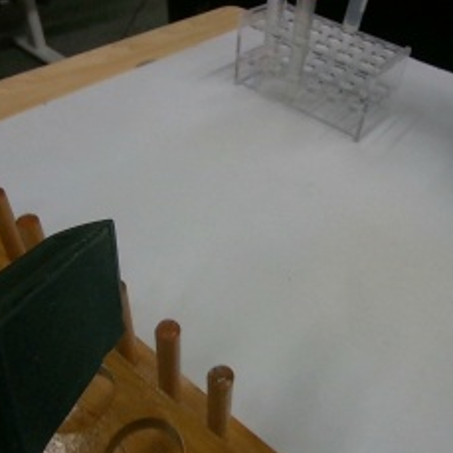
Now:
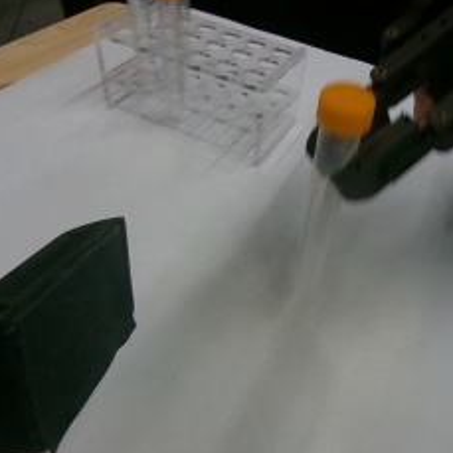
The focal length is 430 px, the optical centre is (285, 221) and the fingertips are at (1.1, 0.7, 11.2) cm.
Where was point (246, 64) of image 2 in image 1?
[359, 55]
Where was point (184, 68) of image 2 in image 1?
[307, 55]
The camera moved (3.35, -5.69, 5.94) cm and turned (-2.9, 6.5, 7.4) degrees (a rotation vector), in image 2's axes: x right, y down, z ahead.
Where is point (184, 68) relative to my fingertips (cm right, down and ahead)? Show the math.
Same point in image 1: (307, 55)
Lens distortion: small
With the camera's turn undone = (307, 55) rotated by (2.9, -6.5, -7.4) degrees = (235, 31)
Shift in x = 235 - 184 = 51 px
Pixels from centre = 235 - 285 = -50 px
Depth = (focal length * move right - pixels from centre * move ahead) / shift = (430 * 3.35 - (-50) * 5.94) / 51 = (1440.5 - (-297)) / 51 = 1737.5 / 51 = 34.1 cm
Right of the camera = (x - centre x) * depth / focal length = (184 - 285) * 34.1 / 430 = -8.0 cm
Down from the camera = (y - centre y) * depth / focal length = (68 - 221) * 34.1 / 430 = -12.1 cm
From the fingertips = (right, down, depth) - fingertips = (-8.0, -12.1, 34.1) - (1.1, 0.7, 11.2) = (-9.1, -12.8, 22.9) cm
Is that point where the fingertips would close? no
